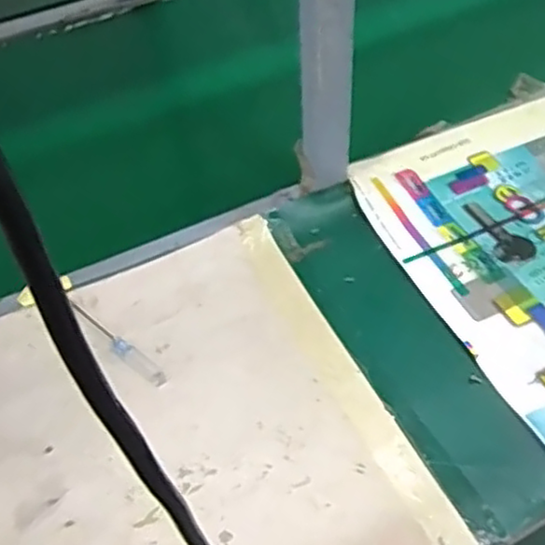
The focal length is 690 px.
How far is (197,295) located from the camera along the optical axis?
566mm

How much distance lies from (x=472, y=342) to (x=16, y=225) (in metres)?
0.43

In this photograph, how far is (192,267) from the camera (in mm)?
581

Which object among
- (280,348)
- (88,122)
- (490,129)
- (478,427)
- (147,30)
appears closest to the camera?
(478,427)

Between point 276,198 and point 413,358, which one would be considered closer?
point 413,358

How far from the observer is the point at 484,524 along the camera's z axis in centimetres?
42.7

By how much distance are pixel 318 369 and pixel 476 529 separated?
0.15 m

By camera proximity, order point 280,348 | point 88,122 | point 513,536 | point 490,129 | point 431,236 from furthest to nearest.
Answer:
point 88,122 > point 490,129 > point 431,236 > point 280,348 > point 513,536

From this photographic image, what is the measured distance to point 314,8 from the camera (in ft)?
1.59

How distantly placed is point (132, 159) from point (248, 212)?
34.1 centimetres

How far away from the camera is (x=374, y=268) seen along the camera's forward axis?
1.890 feet

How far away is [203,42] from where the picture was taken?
931 millimetres

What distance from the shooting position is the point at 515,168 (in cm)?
63.9

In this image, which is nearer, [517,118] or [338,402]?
[338,402]

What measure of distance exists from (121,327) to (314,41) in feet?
0.87

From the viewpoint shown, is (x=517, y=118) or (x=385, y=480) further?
(x=517, y=118)

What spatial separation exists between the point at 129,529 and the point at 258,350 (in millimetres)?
156

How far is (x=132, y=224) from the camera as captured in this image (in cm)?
95.8

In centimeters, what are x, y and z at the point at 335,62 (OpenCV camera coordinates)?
(4.8, -16.0, 52.4)

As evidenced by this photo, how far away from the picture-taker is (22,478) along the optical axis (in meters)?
0.48

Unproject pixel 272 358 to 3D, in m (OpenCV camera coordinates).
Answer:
(0.000, 0.066, 0.523)

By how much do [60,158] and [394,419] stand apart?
0.53 metres

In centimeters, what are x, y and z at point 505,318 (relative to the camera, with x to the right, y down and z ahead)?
(17.9, 3.6, 52.7)
